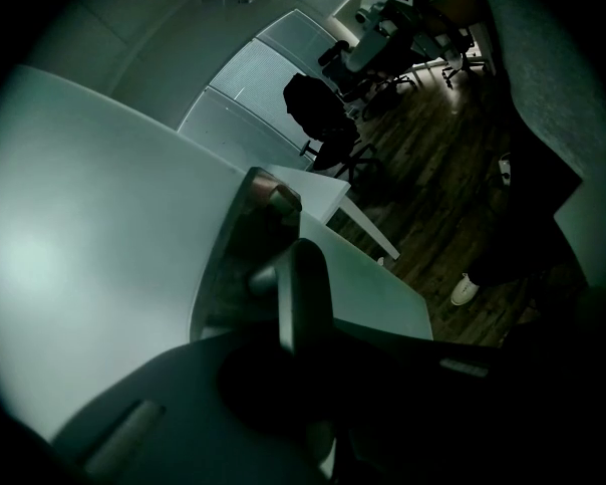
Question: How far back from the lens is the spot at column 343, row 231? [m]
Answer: 1.46 m

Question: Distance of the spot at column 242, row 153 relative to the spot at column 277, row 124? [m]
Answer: 0.76 m

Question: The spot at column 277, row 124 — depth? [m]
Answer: 2.11 m

